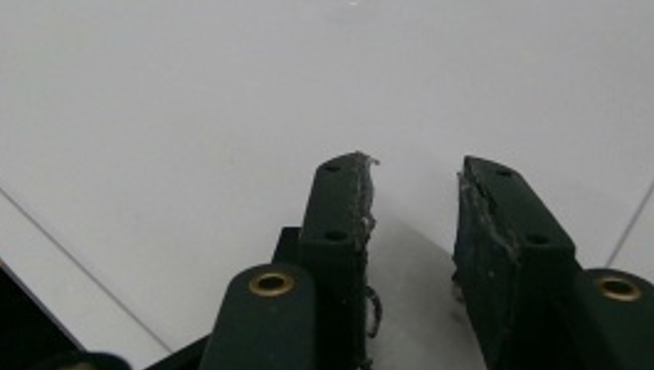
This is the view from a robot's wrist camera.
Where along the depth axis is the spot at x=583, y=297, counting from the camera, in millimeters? 70
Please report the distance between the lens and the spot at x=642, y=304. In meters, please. 0.067
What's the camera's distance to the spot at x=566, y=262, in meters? 0.073
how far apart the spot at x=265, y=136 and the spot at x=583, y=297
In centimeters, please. 13.4
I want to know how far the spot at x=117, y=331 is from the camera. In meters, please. 0.122
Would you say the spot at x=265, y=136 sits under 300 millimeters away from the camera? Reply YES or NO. YES
